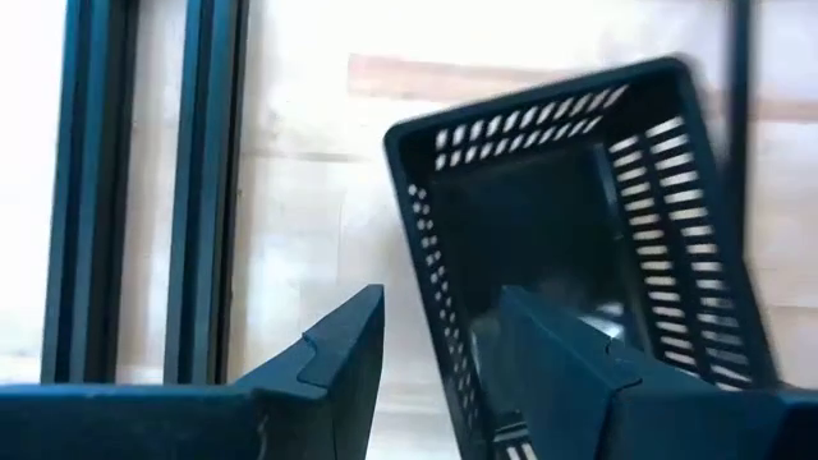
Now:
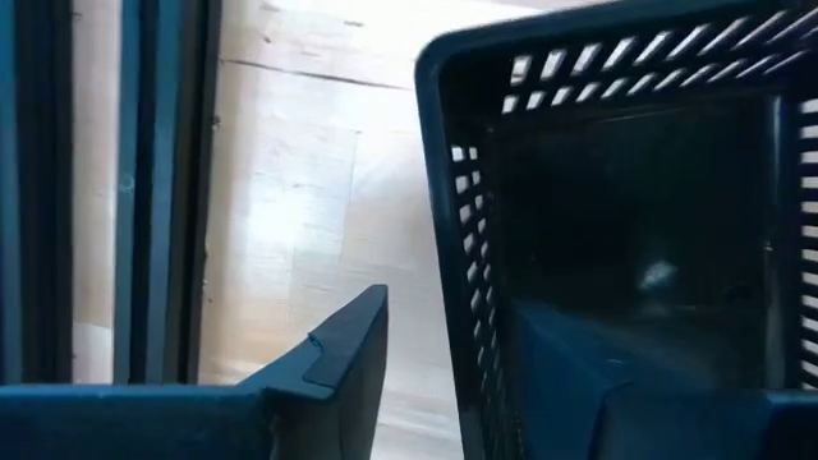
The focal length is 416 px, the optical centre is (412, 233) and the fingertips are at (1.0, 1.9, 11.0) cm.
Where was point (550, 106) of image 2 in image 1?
[464, 162]
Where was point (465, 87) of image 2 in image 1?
[414, 152]
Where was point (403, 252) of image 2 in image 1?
[382, 274]
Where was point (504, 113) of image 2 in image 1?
[438, 169]
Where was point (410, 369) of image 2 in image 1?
[395, 363]
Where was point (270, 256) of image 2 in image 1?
[283, 288]
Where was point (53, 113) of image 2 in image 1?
[114, 200]
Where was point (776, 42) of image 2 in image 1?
[592, 111]
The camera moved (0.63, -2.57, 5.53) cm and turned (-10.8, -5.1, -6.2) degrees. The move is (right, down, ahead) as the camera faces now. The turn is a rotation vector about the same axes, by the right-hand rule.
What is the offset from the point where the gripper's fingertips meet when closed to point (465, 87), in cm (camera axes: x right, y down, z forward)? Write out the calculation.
Same point in image 1: (414, 152)
Lens distortion: small
With the camera's turn undone = (414, 152) rotated by (10.8, 5.1, 6.2) degrees = (466, 69)
Disparity in y = 69 - 87 = -18 px
Pixels from centre = 69 - 233 = -164 px
Depth = (focal length × move down - pixels from centre × move ahead) / disparity = (416 × (-2.57) - (-164) × 5.53) / (-18) = (-1069.12 - (-906.92)) / (-18) = -162.2 / (-18) = 9.0 cm
Right of the camera = (x - centre x) × depth / focal length = (465 - 412) × 9.0 / 416 = 1.1 cm
Down from the camera = (y - centre y) × depth / focal length = (87 - 233) × 9.0 / 416 = -3.2 cm
From the fingertips = (right, down, depth) - fingertips = (1.1, -3.2, 9.0) - (1.0, 1.9, 11.0) = (0.1, -5.1, -2.0) cm
Between the fingers? no
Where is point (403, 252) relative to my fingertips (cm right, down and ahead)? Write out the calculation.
Same point in image 1: (382, 274)
Lens distortion: small
With the camera's turn undone = (382, 274) rotated by (10.8, 5.1, 6.2) degrees = (419, 194)
Disparity in y = 194 - 252 = -58 px
Pixels from centre = 194 - 233 = -39 px
Depth = (focal length × move down - pixels from centre × move ahead) / disparity = (416 × (-2.57) - (-39) × 5.53) / (-58) = (-1069.12 - (-215.67)) / (-58) = -853.45 / (-58) = 14.7 cm
Right of the camera = (x - centre x) × depth / focal length = (403 - 412) × 14.7 / 416 = -0.3 cm
Down from the camera = (y - centre y) × depth / focal length = (252 - 233) × 14.7 / 416 = 0.7 cm
From the fingertips = (right, down, depth) - fingertips = (-0.3, 0.7, 14.7) - (1.0, 1.9, 11.0) = (-1.3, -1.2, 3.7) cm
Between the fingers? no
